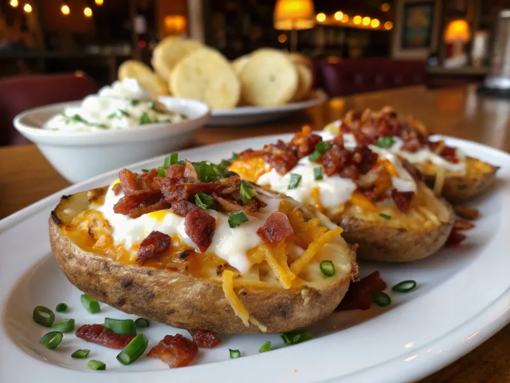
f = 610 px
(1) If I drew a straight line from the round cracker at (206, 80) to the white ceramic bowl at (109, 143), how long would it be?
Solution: About 19.9 centimeters.
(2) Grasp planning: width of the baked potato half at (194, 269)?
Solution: About 5.3 centimeters.
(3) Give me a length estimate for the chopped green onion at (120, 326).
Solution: About 1.2 centimeters.
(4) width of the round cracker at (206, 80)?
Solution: About 5.9 centimeters.
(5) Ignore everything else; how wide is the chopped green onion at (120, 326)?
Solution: About 0.5 centimeters.
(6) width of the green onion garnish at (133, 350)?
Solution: About 0.6 centimeters.
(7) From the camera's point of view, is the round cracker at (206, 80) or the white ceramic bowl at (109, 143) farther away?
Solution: The round cracker.
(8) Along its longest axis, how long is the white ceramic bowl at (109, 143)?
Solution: About 10.5 centimeters.
